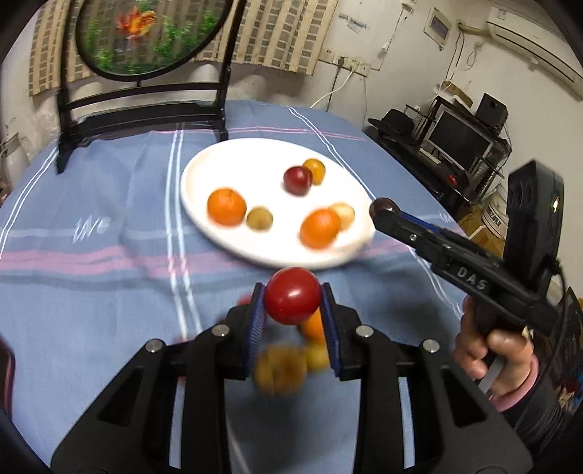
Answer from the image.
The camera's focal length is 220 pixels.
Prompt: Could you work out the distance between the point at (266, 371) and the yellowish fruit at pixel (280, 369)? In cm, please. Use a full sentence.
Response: The 3D distance between the point at (266, 371) and the yellowish fruit at pixel (280, 369) comes to 1.1 cm.

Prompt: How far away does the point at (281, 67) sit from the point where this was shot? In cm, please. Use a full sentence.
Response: In camera coordinates, the point at (281, 67) has a depth of 76.8 cm.

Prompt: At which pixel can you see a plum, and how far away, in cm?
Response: (381, 205), 17.9 cm

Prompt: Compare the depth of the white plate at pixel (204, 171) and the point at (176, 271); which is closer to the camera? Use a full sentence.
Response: In the comparison between the white plate at pixel (204, 171) and the point at (176, 271), the closer to the camera is the point at (176, 271).

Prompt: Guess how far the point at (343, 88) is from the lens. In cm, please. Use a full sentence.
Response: In this image, the depth of the point at (343, 88) is roughly 106.2 cm.

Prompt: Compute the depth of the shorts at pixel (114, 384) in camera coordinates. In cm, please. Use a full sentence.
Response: The camera can't see the shorts from here.

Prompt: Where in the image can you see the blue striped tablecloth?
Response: (109, 276)

